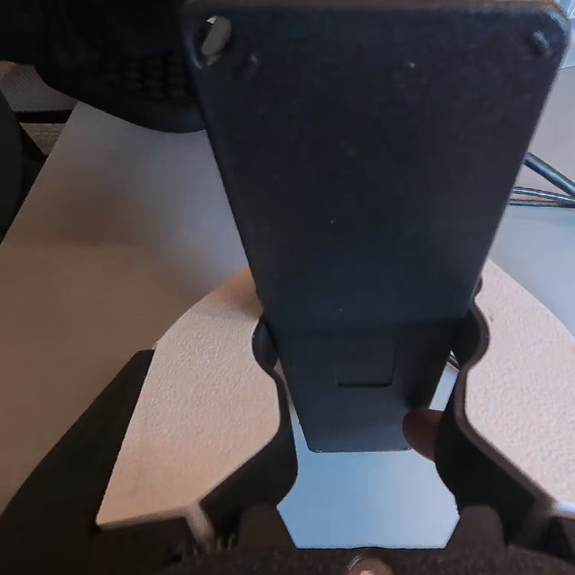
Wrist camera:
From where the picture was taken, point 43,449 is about 22.9 cm away.
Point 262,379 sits 8.5 cm from the camera.
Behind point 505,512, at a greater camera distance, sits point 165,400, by 2.4 cm.
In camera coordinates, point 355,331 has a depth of 9.7 cm.
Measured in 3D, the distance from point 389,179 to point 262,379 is 4.6 cm.
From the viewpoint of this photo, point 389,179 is 6.4 cm away.
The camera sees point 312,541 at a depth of 18.8 cm.
